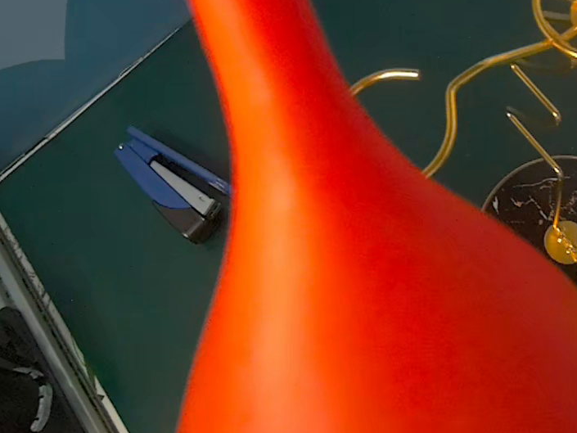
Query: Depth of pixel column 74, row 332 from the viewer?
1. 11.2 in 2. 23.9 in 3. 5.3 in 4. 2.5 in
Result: 2.
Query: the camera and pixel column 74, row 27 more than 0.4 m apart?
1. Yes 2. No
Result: 1.
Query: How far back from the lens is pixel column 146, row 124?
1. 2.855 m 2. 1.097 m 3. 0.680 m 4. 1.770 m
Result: 3.
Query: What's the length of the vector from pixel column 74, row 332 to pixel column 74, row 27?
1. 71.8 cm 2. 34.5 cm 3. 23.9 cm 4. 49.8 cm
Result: 2.
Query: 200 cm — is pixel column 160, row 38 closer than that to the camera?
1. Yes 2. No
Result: 1.
